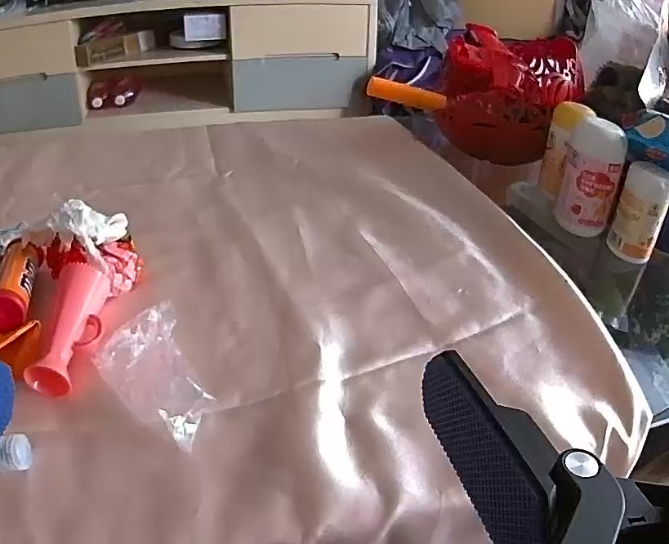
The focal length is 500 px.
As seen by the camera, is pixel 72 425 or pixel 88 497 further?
pixel 72 425

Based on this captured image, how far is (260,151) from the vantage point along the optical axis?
1.791 ft

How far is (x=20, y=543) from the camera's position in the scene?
0.177 m

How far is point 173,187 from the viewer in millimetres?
468

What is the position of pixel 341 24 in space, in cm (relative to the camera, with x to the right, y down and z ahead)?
(5.4, -78.9, 149.5)

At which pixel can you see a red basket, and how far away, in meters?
(510, 98), 0.493 meters

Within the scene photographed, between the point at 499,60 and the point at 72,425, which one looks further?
the point at 499,60

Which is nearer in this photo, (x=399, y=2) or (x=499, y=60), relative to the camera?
(x=499, y=60)

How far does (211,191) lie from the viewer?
46.5 cm

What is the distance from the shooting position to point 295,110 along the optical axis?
1633 millimetres

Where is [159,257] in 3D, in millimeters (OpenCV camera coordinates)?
(-135, -10, 373)

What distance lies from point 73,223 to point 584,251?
449 mm

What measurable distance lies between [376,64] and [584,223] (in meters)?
1.347

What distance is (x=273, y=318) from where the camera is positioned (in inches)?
13.00

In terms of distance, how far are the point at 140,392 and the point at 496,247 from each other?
29.8cm

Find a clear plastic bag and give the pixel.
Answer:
(157, 367)

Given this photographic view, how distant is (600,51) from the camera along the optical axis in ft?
1.954

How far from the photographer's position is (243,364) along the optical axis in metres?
0.294

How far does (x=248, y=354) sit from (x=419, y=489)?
0.132 metres
